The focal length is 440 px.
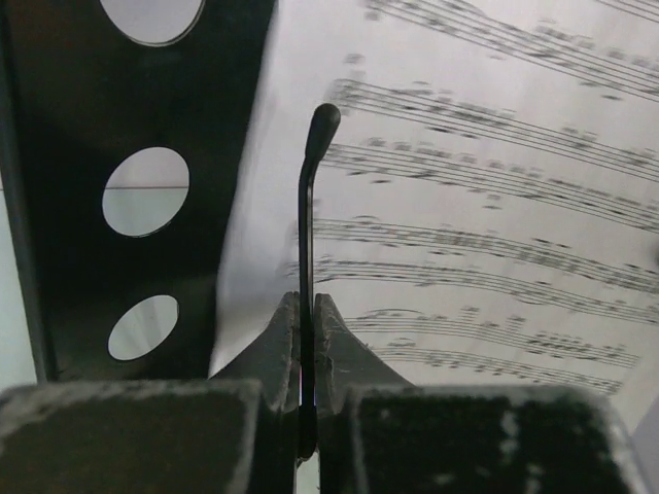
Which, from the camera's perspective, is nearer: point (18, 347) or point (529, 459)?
point (529, 459)

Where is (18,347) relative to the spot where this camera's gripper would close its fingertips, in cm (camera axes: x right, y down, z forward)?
(-39.4, 11.0, 40.1)

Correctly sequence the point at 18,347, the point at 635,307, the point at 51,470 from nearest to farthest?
the point at 51,470
the point at 635,307
the point at 18,347

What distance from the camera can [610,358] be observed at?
8.00 inches

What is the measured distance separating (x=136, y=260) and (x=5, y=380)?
0.569 meters

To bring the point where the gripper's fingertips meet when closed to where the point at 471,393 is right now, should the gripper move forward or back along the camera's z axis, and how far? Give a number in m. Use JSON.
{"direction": "back", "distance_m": 0.114}

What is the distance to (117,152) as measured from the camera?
0.291ft

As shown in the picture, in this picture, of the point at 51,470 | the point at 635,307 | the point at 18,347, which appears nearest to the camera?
the point at 51,470

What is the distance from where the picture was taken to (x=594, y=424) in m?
0.033

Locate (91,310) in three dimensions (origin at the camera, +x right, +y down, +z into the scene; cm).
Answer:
(-5.6, 1.5, 10.1)

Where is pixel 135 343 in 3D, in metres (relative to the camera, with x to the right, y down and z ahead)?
(-0.051, 0.025, 0.114)

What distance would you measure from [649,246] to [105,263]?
0.189 metres

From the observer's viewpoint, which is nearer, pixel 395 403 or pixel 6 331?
pixel 395 403

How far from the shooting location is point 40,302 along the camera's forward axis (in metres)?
0.091

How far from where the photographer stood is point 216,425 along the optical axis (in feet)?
0.107

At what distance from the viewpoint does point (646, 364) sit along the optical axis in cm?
20.8

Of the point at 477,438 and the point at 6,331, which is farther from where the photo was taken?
the point at 6,331

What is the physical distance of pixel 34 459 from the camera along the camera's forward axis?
0.100ft

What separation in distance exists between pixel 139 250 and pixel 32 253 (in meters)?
0.023

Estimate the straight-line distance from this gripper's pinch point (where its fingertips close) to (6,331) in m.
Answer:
0.583

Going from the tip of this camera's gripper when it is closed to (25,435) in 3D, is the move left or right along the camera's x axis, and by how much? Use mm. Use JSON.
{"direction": "left", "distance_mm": 16}

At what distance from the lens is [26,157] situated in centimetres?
7.7

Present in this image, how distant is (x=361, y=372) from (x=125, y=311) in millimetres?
63

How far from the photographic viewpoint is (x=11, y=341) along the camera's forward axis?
55.0cm

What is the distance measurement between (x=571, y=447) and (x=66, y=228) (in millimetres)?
93

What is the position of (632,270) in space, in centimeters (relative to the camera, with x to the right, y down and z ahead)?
(12.1, 0.9, 17.8)
